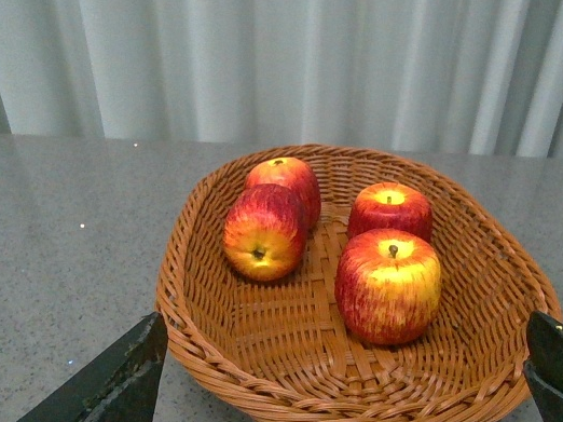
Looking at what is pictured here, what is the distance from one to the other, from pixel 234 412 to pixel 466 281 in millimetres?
186

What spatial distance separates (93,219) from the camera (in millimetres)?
451

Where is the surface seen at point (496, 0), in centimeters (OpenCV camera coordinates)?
(29.0, -28.3, 57.4)

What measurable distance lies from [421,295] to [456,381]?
0.056 m

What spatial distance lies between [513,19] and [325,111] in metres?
0.279

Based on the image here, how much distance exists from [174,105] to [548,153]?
0.599 meters

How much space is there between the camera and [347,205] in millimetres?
452

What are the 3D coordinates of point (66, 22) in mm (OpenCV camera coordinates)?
(-313, -275, 648)

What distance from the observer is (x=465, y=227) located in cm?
33.9

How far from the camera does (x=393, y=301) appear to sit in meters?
0.249

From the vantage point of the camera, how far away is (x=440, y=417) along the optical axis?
166 mm

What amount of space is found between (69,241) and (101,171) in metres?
0.175

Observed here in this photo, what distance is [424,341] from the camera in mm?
277

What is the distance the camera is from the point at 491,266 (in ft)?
0.960

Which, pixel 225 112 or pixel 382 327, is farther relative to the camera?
pixel 225 112

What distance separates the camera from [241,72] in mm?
645

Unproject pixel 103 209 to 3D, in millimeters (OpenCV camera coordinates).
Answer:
(-192, -1, 471)

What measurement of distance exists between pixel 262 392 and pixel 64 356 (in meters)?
0.172

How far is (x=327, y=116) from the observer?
2.139ft

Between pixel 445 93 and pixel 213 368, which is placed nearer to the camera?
pixel 213 368

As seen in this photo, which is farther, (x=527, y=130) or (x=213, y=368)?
(x=527, y=130)

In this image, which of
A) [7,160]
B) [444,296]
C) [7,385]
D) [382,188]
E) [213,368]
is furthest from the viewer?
[7,160]

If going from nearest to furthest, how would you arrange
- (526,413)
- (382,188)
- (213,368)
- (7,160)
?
(213,368) < (526,413) < (382,188) < (7,160)
